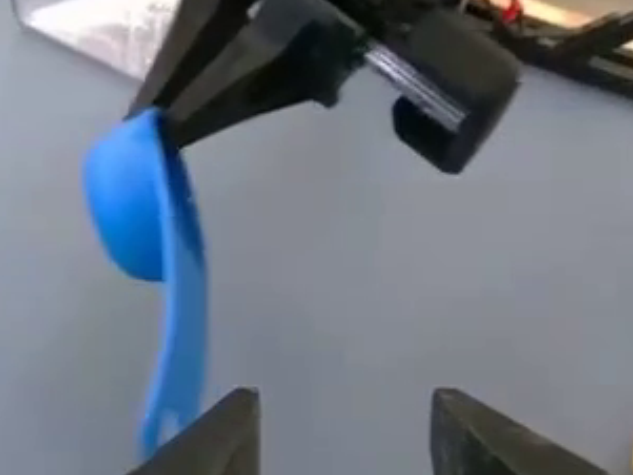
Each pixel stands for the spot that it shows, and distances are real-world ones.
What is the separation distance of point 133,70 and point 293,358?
0.267 metres

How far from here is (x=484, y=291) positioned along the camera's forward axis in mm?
412

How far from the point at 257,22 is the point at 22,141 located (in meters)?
0.236

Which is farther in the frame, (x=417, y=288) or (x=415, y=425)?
(x=417, y=288)

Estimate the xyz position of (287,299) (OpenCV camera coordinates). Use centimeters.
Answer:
(-1.6, 3.4, 36.9)

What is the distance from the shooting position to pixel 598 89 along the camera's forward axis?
66.2 cm

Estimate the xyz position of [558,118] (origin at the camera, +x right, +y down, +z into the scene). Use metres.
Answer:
(0.204, -0.100, 0.598)

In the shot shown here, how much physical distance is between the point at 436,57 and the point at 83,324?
0.206 meters

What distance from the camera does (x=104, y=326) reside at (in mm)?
327

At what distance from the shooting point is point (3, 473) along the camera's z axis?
0.855 feet

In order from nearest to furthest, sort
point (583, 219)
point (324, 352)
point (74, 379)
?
1. point (74, 379)
2. point (324, 352)
3. point (583, 219)

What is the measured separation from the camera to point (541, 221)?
479mm

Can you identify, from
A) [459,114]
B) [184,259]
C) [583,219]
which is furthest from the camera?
[583,219]

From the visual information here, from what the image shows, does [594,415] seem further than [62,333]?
Yes

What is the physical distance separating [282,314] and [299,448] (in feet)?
0.266

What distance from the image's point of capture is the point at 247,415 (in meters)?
0.092

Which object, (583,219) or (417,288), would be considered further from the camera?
(583,219)

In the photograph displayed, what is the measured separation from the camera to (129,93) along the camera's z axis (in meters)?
0.485

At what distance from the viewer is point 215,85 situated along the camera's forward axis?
0.814 ft

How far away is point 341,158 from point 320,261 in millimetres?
110

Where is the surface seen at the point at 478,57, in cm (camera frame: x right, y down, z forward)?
(5.3, -5.9, 23.3)

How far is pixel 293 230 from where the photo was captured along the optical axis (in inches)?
16.33

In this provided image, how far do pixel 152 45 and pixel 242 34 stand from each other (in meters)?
0.249
